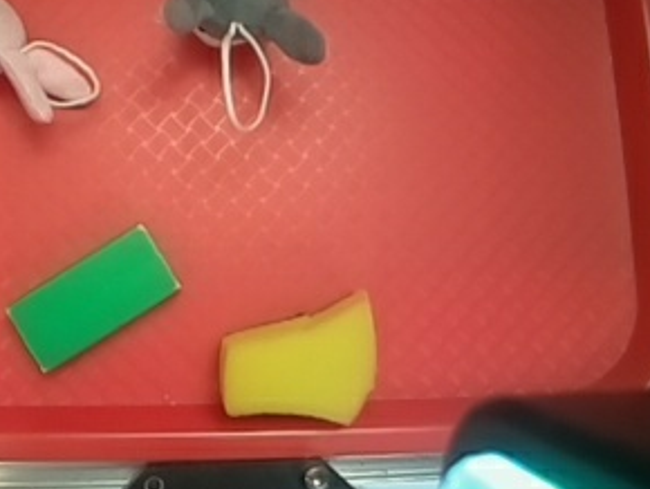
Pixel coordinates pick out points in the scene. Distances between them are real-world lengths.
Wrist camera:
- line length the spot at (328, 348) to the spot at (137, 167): 4.0in.
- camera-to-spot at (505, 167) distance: 12.5in.
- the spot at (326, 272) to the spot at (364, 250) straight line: 0.7in.
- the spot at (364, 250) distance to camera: 11.9in.
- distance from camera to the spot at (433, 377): 12.0in.
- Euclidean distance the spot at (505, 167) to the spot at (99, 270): 6.6in.
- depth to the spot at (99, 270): 10.6in.
